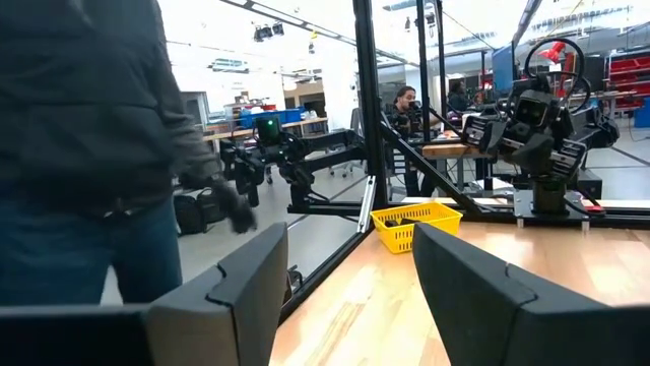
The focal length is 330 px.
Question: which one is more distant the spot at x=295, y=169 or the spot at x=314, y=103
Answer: the spot at x=314, y=103

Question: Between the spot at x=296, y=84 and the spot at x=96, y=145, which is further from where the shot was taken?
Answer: the spot at x=296, y=84

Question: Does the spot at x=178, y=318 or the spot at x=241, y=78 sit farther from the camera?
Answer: the spot at x=241, y=78

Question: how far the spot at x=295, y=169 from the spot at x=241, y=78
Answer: 4640 millimetres

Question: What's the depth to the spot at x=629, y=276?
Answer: 463 millimetres

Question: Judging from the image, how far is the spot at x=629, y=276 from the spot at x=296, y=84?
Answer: 5071 millimetres

